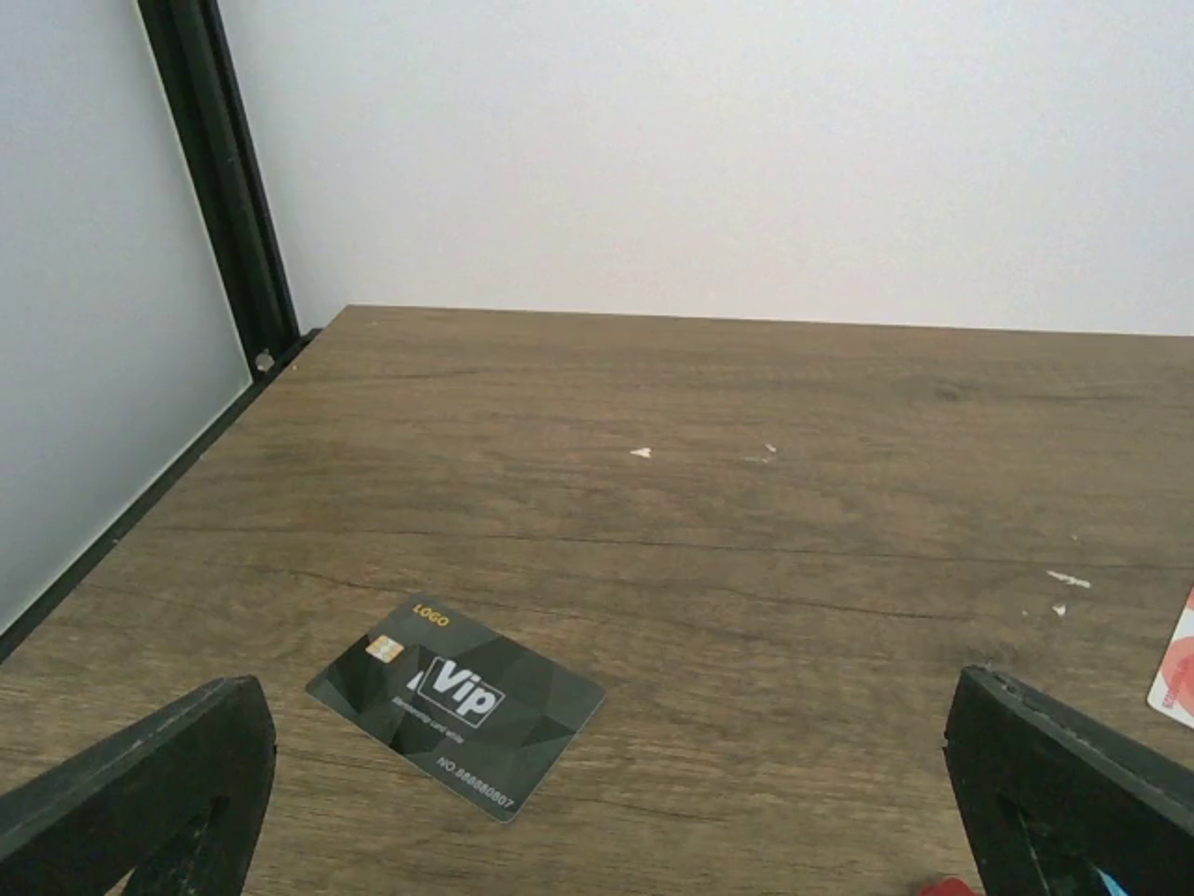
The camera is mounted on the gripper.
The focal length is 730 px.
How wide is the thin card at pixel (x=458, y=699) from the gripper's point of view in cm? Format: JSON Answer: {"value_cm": 5.3}
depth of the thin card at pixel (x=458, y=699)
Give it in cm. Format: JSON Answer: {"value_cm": 23.7}
